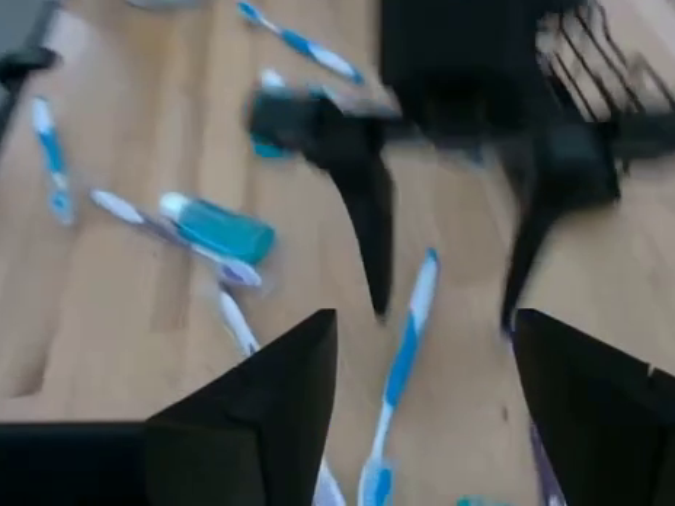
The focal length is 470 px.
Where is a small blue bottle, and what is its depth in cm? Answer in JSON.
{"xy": [230, 234], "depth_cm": 34.5}
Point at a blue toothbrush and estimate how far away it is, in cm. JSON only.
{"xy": [306, 47], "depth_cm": 48.5}
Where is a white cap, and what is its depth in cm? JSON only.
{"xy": [172, 202], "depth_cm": 35.8}
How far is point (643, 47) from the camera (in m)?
0.489
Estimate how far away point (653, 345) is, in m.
0.311
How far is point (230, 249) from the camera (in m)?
0.338
